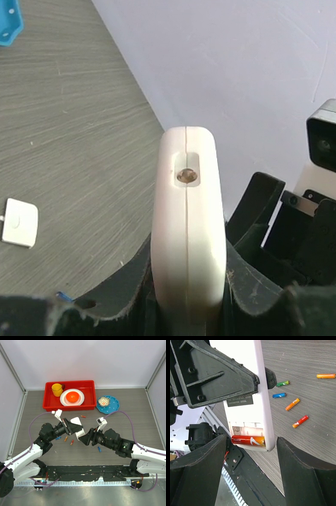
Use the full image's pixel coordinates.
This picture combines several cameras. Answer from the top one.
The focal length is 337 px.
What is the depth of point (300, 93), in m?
0.699
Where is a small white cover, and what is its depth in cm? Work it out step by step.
Location: (20, 222)
Opposite edges: (3, 219), (37, 226)
Size in the image = √((37 − 3)² + (226 − 219)²) = 35 px
True size ≈ 3.5 cm
Depth = focal length × true size ÷ size in the image = 337 × 3.5 ÷ 35 = 33.7 cm
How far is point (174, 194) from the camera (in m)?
0.087
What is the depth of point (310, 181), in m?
0.234
